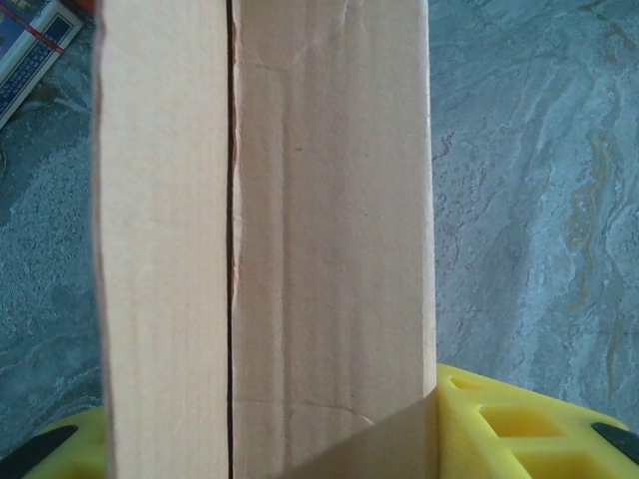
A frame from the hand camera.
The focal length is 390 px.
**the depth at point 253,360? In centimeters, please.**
7.1cm

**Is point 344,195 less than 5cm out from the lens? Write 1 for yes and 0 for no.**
0

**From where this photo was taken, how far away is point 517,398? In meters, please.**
0.071m

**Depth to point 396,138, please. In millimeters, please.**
74mm

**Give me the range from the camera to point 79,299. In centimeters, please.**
18.7cm

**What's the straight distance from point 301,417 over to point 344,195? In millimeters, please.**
42mm

